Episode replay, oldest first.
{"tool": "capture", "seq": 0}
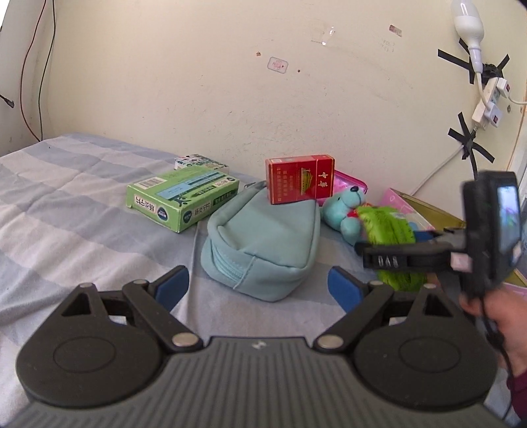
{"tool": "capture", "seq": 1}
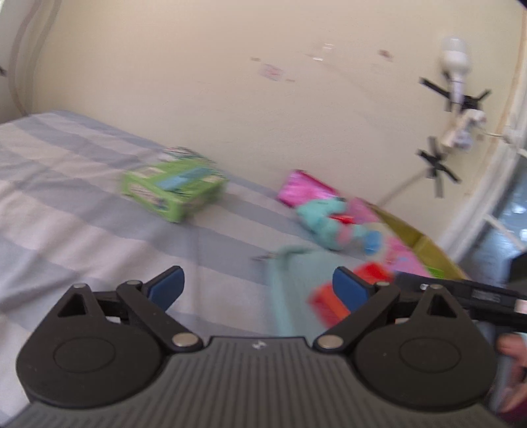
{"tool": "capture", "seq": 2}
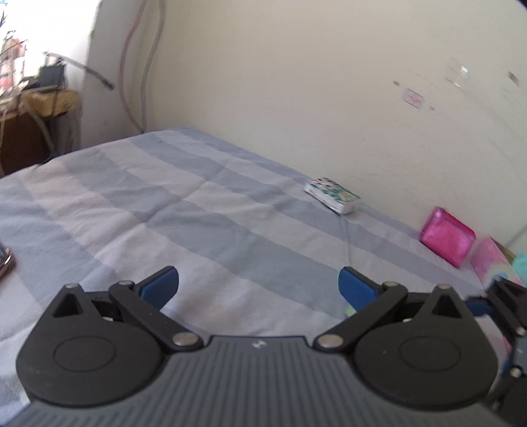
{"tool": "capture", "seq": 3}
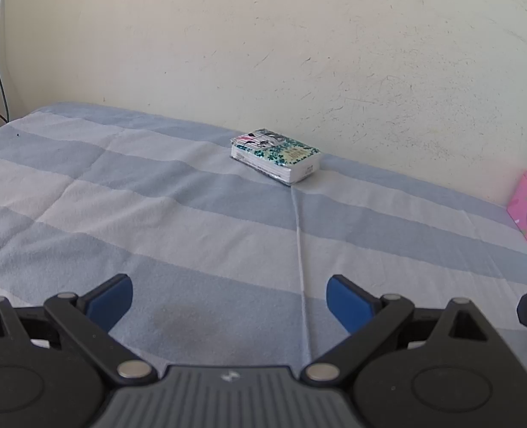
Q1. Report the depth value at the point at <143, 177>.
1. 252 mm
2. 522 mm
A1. 1

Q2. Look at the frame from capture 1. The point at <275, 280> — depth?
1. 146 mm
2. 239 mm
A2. 2

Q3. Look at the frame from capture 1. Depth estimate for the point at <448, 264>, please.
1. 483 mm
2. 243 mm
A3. 1

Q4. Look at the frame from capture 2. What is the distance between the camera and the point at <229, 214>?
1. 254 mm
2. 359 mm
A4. 1

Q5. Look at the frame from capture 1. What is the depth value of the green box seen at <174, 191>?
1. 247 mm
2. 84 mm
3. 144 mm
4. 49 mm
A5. 1

